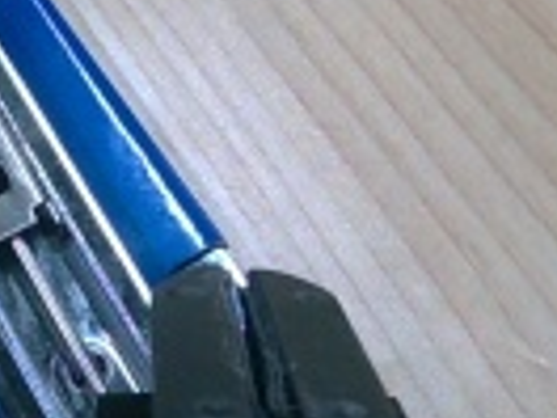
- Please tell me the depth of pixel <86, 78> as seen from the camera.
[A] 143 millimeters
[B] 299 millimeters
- A
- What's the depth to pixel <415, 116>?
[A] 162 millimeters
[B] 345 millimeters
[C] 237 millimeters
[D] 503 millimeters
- A
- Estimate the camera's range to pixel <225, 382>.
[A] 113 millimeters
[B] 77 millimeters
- B
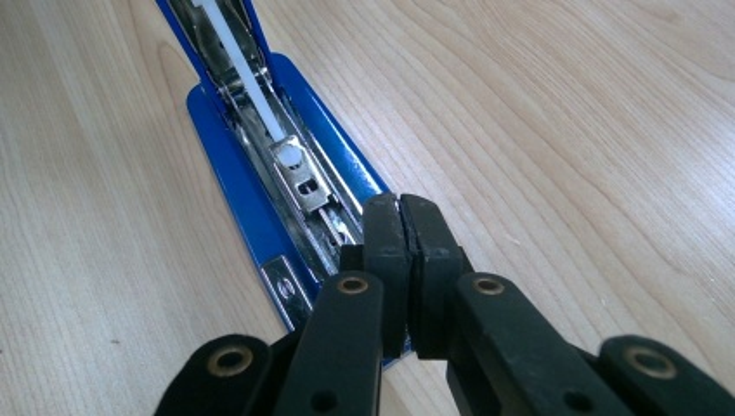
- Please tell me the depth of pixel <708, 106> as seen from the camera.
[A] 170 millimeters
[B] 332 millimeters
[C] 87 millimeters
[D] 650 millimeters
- A
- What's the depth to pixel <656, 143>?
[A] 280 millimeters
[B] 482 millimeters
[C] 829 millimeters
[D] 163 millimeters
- D
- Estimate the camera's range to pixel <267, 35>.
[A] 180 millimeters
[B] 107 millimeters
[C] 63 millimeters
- A
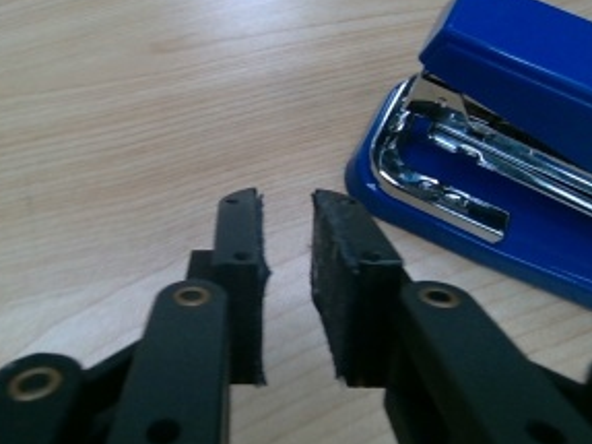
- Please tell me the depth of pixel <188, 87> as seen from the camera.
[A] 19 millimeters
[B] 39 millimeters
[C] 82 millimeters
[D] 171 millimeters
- D
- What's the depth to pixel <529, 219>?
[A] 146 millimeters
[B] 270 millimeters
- A
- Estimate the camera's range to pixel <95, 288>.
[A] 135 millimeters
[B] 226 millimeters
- A
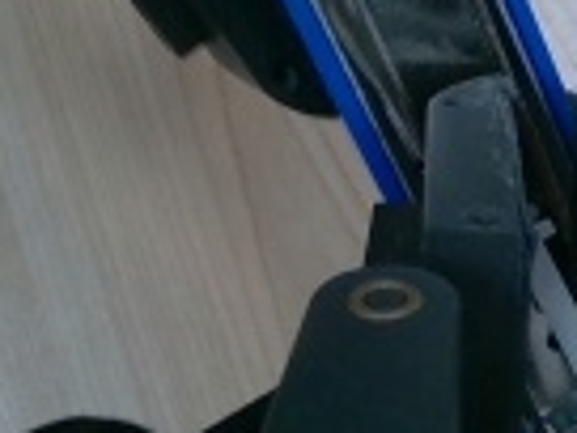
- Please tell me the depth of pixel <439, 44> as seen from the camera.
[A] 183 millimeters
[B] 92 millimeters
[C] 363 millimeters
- B
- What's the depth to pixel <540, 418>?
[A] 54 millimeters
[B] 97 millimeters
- B
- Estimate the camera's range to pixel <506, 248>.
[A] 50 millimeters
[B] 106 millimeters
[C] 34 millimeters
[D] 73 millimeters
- D
